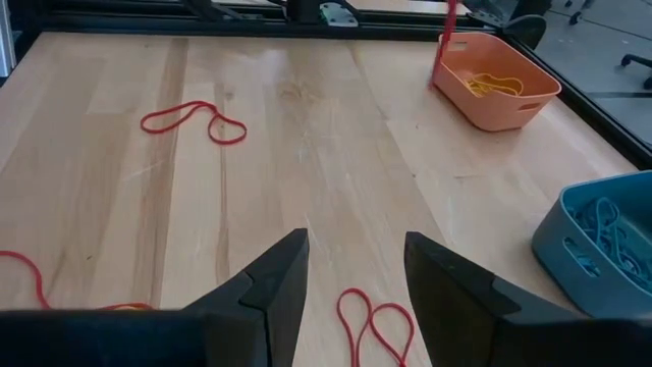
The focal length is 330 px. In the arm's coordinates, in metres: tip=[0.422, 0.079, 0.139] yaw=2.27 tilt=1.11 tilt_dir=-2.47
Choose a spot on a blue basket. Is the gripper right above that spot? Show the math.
Blue basket: at (596, 283)
Going straight down, the gripper lands at: (330, 366)
Offset right in the image ≈ 0.195 m
Offset up in the image ≈ 0.053 m
Image right, in the arm's axes = (cos(yaw), sin(yaw)) = (cos(2.27), sin(2.27)) = (-0.644, 0.765)
Image up, in the arm's axes = (-sin(yaw), cos(yaw)) = (-0.765, -0.644)
Move = offset right * image right + offset up * image up = 0.195 * (-0.644, 0.765) + 0.053 * (-0.765, -0.644) = (-0.166, 0.115) m
New position = tip + move = (0.422, 0.079) + (-0.166, 0.115) = (0.256, 0.194) m
Distance to move = sqrt((-0.166)^2 + 0.115^2) = 0.202 m
Lined up (within 0.02 m)? 0.202 >= 0.02, so no
